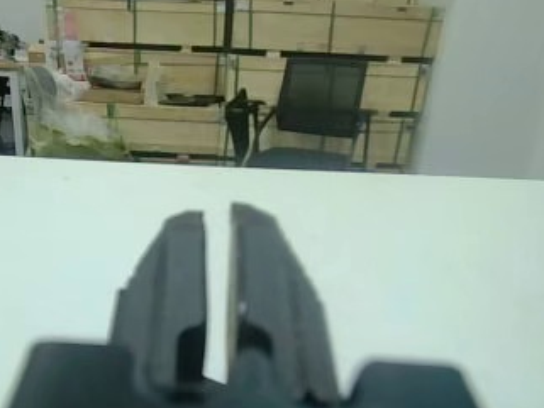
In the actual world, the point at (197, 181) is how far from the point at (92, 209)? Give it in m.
0.167
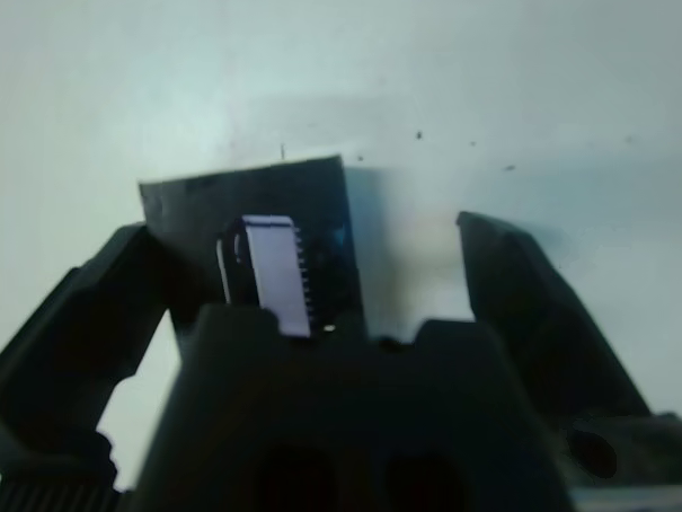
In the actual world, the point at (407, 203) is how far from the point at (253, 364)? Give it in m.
0.103
